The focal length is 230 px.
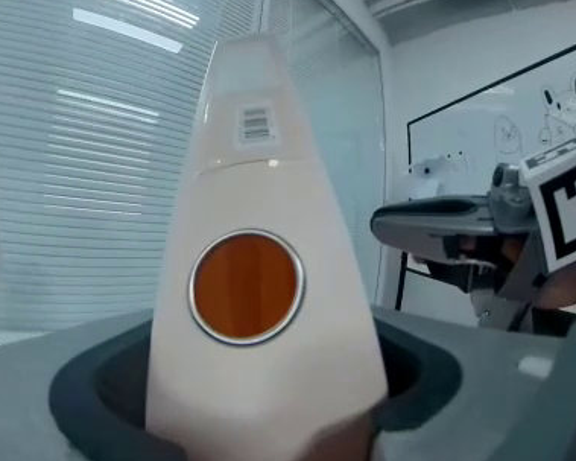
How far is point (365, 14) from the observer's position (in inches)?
48.70

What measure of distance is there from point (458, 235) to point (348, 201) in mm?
1025

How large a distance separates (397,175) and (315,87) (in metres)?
0.906

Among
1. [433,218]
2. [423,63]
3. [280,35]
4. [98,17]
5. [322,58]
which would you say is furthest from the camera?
[423,63]

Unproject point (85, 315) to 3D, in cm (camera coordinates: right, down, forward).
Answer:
(-46.7, 22.2, 42.0)

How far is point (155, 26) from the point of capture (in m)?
0.420

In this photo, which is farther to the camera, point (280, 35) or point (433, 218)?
point (280, 35)

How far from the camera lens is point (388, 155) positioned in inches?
57.64

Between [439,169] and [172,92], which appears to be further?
[439,169]

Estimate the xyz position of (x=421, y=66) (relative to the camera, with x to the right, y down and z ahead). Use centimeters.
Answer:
(109.3, -123.7, 140.6)

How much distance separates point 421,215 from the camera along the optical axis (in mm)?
182

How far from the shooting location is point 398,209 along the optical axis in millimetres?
202

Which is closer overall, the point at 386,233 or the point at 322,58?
the point at 386,233

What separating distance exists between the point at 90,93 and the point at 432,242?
2.227 ft

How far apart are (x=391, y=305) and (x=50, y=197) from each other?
1.702 meters

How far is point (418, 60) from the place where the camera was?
1.417 metres

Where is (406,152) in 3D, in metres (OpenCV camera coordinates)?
(0.848, -0.522, 1.482)

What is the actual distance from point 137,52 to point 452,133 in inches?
52.78

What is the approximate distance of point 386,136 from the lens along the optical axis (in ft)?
4.694

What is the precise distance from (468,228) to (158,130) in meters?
0.633

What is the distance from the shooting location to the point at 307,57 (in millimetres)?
860

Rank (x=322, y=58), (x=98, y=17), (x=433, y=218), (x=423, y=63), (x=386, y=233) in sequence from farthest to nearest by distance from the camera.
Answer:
(x=423, y=63)
(x=322, y=58)
(x=98, y=17)
(x=386, y=233)
(x=433, y=218)

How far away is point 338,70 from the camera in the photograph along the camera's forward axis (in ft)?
3.387
